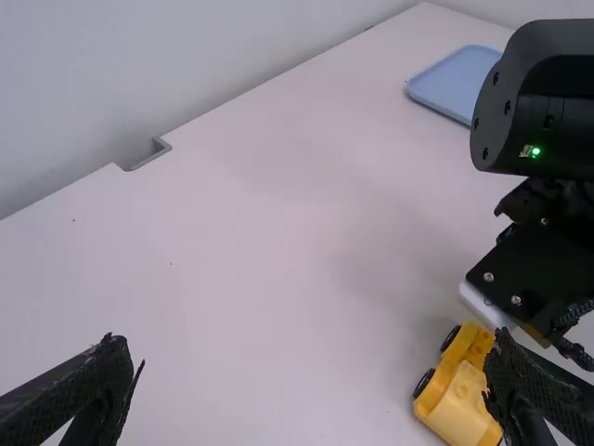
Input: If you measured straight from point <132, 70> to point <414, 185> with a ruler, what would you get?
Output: about 36.2 cm
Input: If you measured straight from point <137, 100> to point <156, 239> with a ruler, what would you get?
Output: about 19.4 cm
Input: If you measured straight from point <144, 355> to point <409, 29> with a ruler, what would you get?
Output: about 78.0 cm
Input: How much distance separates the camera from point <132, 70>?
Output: about 41.9 cm
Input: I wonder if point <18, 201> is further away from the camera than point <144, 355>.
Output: yes
